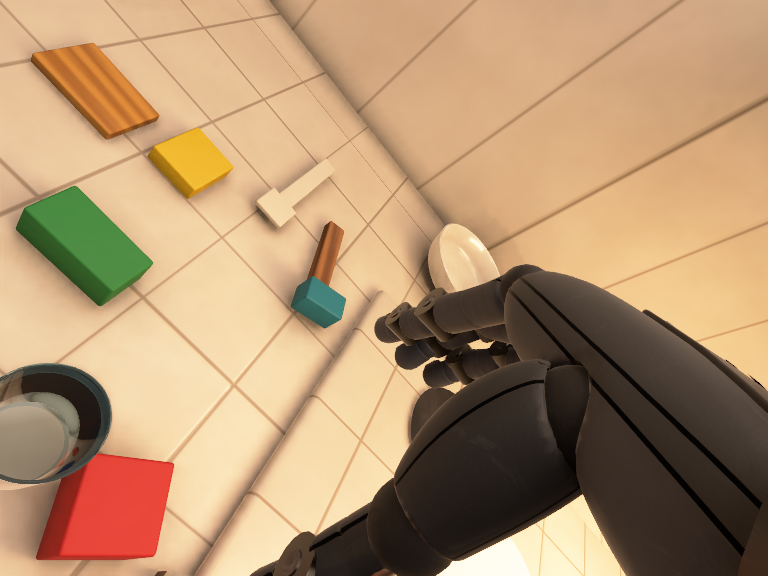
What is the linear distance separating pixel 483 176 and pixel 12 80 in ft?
1.820

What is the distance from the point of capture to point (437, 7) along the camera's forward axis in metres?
0.592

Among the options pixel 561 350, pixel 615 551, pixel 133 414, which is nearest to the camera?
pixel 615 551

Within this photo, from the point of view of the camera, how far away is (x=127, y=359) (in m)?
0.332

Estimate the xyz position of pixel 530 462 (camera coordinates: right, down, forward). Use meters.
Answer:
(0.023, 0.028, 0.073)

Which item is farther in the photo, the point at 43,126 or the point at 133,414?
the point at 43,126

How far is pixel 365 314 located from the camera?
0.517 metres

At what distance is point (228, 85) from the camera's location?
52.7 cm

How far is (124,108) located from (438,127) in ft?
1.378

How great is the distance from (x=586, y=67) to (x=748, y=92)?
0.592ft

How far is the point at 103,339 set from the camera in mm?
326

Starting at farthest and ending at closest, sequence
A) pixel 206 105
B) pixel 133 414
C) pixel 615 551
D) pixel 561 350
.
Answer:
1. pixel 206 105
2. pixel 133 414
3. pixel 561 350
4. pixel 615 551

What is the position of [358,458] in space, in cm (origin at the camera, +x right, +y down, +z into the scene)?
(-2.4, 15.8, 42.4)

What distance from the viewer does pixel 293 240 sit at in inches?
19.69

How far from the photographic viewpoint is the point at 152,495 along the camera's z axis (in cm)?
26.5

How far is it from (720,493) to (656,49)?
637 mm

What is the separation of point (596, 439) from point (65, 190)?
0.369 metres

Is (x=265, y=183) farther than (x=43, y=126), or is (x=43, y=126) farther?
(x=265, y=183)

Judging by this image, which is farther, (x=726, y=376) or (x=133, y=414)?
(x=133, y=414)

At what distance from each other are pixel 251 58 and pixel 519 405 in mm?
619

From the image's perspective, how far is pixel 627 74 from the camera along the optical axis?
56.0cm

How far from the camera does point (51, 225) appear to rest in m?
0.304

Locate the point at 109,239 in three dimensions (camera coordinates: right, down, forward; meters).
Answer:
(-0.196, -0.035, 0.328)
